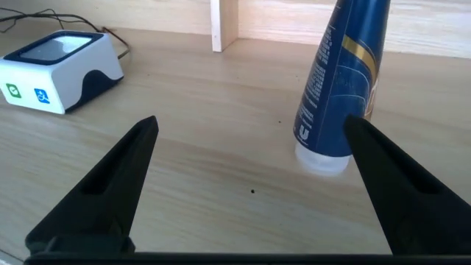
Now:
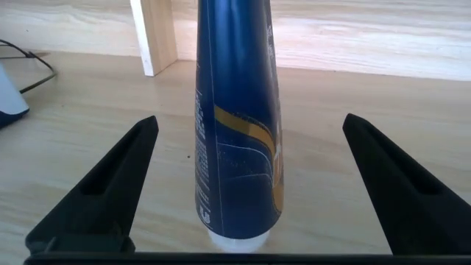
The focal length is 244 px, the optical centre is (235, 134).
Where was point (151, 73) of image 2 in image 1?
[219, 49]
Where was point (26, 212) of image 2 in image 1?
[153, 156]
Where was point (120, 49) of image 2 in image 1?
[182, 27]
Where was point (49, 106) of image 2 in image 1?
[136, 75]
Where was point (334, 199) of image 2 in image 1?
[425, 164]
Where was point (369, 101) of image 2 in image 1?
[443, 82]
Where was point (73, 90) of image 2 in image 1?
[151, 62]
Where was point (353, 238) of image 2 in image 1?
hidden
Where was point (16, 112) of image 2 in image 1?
[116, 78]
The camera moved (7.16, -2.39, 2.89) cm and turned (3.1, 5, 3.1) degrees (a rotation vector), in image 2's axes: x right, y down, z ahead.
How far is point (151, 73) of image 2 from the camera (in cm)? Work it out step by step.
Same point in image 1: (219, 49)
Lens distortion: small
Corrected for the turn = (219, 49) rotated by (-3.1, -5, -3.1) degrees = (194, 64)
Parallax in x = 194 - 151 = 43 px
Pixels from centre = 194 - 235 = -41 px
Depth = (focal length × move right - pixels from centre × move ahead) / parallax = (244 × 7.16 - (-41) × 2.89) / 43 = (1747.04 - (-118.49)) / 43 = 1865.53 / 43 = 43.4 cm
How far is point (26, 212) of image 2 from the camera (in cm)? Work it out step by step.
Same point in image 1: (153, 156)
Lens distortion: small
Corrected for the turn = (153, 156) rotated by (-3.1, -5, -3.1) degrees = (130, 176)
Parallax in x = 130 - 26 = 104 px
Pixels from centre = 130 - 235 = -105 px
Depth = (focal length × move right - pixels from centre × move ahead) / parallax = (244 × 7.16 - (-105) × 2.89) / 104 = (1747.04 - (-303.45)) / 104 = 2050.49 / 104 = 19.7 cm
